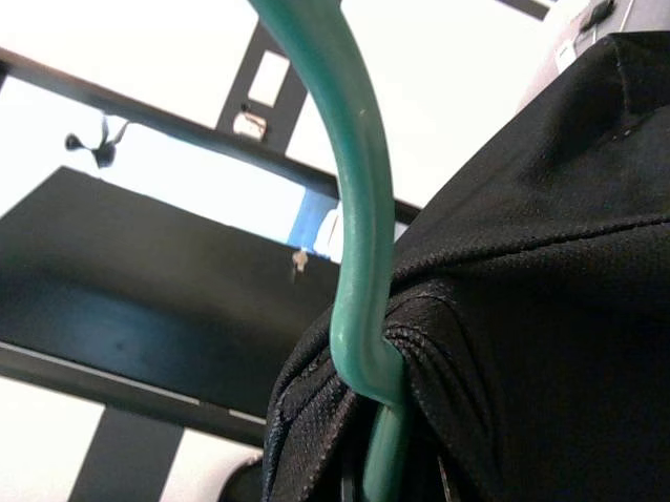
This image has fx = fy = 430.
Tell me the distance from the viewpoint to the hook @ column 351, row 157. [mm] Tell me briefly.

The depth of the hook @ column 351, row 157 is 62 mm.

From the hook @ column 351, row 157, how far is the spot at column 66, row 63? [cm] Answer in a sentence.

In the real scene, the hook @ column 351, row 157 and the spot at column 66, row 63 are separated by 155.2 cm, point to point.

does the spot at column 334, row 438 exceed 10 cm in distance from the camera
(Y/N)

N

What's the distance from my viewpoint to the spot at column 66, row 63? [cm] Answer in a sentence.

The spot at column 66, row 63 is at a depth of 125.6 cm.

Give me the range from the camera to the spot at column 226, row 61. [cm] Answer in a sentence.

From the viewpoint of this photo, the spot at column 226, row 61 is 130.8 cm away.

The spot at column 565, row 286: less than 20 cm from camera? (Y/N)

Y

